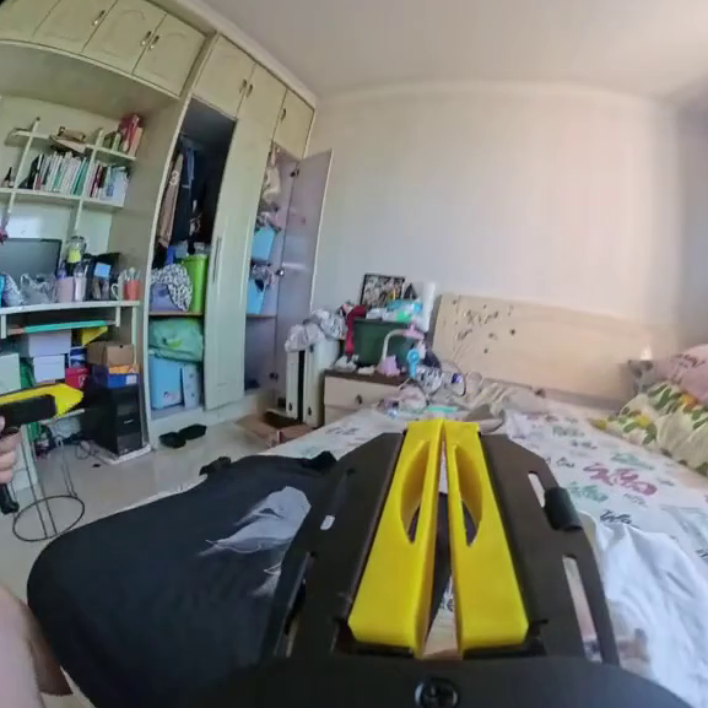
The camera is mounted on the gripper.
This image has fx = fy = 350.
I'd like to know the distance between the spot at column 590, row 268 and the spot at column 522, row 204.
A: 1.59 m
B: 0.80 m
B
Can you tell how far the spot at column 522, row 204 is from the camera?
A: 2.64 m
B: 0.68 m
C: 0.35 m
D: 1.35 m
A
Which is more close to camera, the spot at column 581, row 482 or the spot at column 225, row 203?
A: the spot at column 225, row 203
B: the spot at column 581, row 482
B
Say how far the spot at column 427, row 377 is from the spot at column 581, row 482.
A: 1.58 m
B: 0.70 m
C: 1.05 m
A
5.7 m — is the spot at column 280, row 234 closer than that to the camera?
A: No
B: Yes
B
